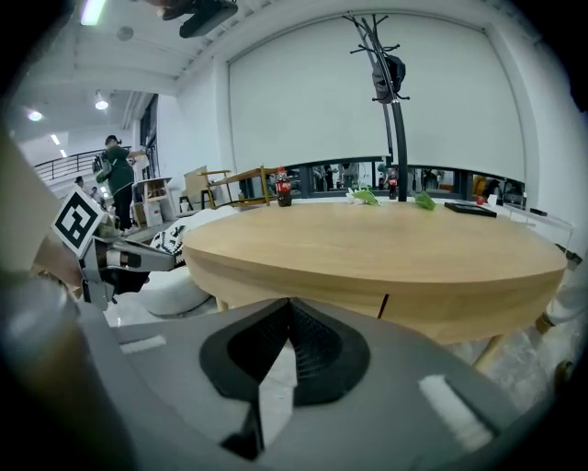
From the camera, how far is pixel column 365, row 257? 13.5 cm
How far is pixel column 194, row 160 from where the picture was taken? 164.5 cm
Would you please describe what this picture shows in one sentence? A gripper's wide-angle camera looks towards a light wooden table with a dark-coloured drink bottle and some green leafy items on it, in a bright white room with a coat stand and a person standing in the background on the left.
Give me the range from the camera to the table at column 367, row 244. 16.2 cm
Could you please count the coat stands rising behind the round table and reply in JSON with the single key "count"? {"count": 1}
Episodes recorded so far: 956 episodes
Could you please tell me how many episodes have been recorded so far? So far, 956 episodes have been recorded.
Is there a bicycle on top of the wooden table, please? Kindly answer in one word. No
